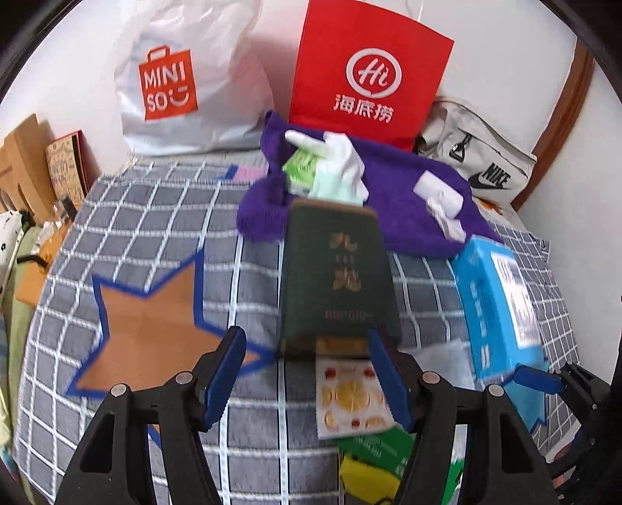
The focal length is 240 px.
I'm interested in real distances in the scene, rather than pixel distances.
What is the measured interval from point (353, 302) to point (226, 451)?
0.461 ft

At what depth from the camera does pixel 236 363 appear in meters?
0.10

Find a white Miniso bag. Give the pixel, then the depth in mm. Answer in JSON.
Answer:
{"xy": [186, 85], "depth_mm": 191}

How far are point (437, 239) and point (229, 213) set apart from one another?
0.23 m

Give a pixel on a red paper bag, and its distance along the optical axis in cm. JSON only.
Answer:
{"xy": [369, 74], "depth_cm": 25.4}

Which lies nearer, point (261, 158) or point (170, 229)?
point (170, 229)

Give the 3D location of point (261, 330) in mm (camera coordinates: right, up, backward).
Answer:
(-37, -48, -185)

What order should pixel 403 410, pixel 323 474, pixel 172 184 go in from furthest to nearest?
pixel 172 184
pixel 323 474
pixel 403 410

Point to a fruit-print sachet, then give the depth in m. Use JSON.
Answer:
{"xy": [350, 396], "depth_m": 0.158}

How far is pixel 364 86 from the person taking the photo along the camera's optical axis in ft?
0.89

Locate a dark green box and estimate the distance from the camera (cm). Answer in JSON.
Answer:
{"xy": [338, 280], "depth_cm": 15.2}

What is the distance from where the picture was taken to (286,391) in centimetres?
16.3

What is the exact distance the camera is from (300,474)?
4.97 inches

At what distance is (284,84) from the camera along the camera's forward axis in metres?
0.34

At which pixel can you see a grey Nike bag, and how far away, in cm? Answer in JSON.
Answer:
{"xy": [478, 163], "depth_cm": 34.4}

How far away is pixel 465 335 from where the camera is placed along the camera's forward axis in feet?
0.71

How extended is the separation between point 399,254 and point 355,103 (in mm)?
245

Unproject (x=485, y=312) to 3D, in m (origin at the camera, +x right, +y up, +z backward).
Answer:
(0.186, -0.045, -0.196)

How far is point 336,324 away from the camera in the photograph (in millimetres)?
136

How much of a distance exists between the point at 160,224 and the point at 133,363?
0.15 m

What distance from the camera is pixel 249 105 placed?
10.27 inches

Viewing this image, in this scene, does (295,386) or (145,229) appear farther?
(145,229)

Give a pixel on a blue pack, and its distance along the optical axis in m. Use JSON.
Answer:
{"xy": [497, 306], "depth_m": 0.180}
